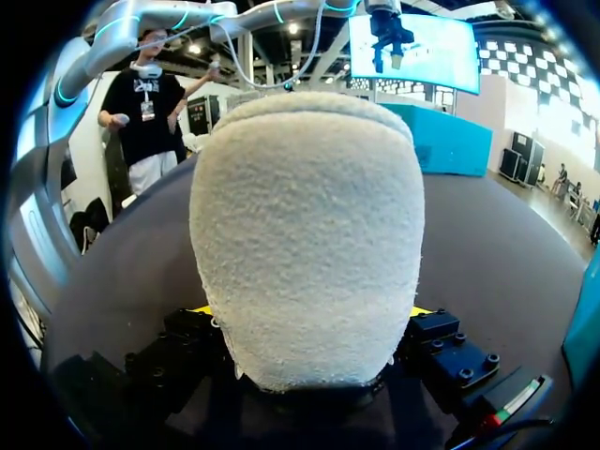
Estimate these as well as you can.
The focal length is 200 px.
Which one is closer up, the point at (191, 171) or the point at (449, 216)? The point at (449, 216)
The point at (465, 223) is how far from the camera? 0.208 meters
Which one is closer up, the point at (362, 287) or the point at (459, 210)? The point at (362, 287)
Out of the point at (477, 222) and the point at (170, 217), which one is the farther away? The point at (170, 217)
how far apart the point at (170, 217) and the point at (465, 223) 0.428 meters
